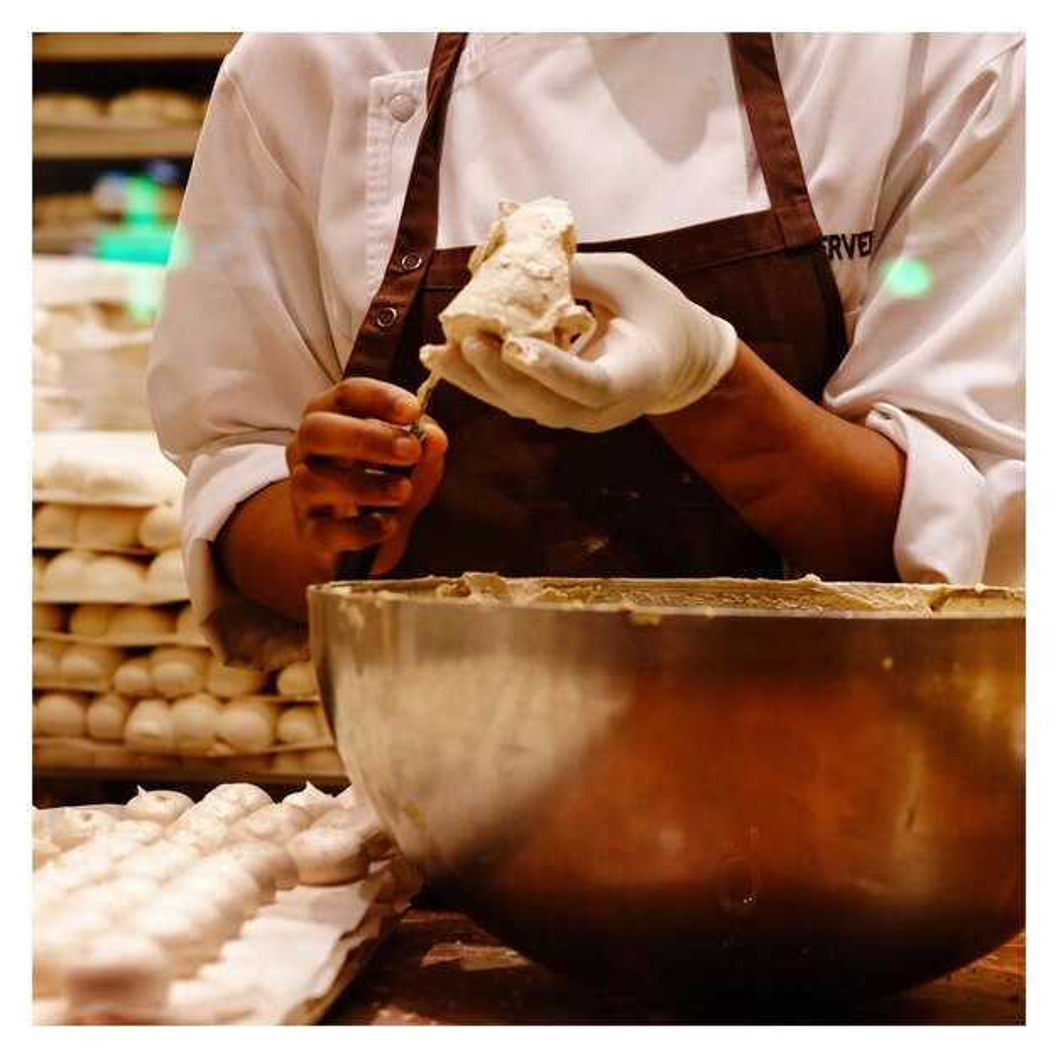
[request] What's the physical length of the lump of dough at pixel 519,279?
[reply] approx. 11.0 cm
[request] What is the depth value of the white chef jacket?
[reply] approx. 132.8 cm
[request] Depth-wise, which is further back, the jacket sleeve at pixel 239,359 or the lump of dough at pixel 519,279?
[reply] the jacket sleeve
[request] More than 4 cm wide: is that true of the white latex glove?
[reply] yes
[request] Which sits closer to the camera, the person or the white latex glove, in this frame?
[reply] the white latex glove
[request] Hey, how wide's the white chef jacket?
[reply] approx. 59.2 cm
